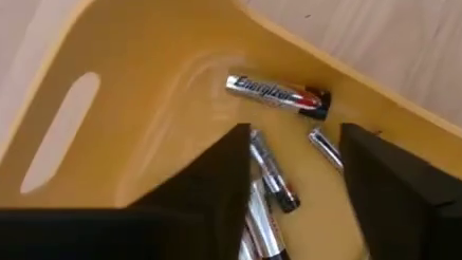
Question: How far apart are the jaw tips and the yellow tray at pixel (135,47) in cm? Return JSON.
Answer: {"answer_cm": 6.9}

